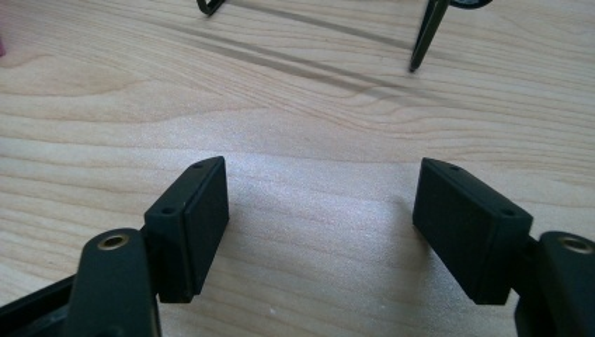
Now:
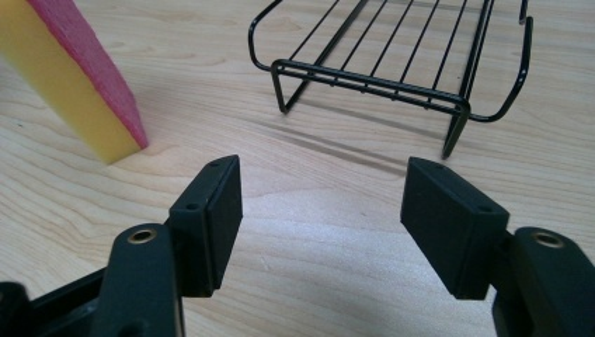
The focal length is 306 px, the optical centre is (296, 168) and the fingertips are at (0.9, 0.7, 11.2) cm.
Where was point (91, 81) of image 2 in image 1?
out of view
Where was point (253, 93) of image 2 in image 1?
out of view
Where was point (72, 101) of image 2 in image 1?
out of view
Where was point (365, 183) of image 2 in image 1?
[312, 101]
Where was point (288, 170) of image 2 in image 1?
[208, 86]
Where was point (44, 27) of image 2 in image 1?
out of view
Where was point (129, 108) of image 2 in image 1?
out of view
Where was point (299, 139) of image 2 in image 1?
[225, 48]
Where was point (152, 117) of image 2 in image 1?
[13, 17]
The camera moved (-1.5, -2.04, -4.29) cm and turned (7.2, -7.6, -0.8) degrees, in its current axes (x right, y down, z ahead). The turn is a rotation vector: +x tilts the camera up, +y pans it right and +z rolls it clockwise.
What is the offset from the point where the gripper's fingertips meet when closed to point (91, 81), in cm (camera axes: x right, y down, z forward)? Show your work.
In image 1: out of view, so can't triangulate
Depth by eye ≈ 16.1 cm
Right of the camera ≈ -11.0 cm
Down from the camera ≈ -4.6 cm
Offset = (right, down, depth) - fingertips = (-11.0, -4.6, 16.1) - (0.9, 0.7, 11.2) = (-11.9, -5.3, 4.9) cm
Is that point where the fingertips would close? no
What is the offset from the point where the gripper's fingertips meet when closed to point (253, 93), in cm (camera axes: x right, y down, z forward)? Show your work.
In image 1: out of view, so can't triangulate
Depth by eye ≈ 23.1 cm
Right of the camera = (x - centre x) · depth / focal length = (253 - 296) · 23.1 / 306 = -3.2 cm
Down from the camera = (y - centre y) · depth / focal length = (93 - 168) · 23.1 / 306 = -5.7 cm
Offset = (right, down, depth) - fingertips = (-3.2, -5.7, 23.1) - (0.9, 0.7, 11.2) = (-4.1, -6.4, 11.9) cm
Is that point where the fingertips would close? no
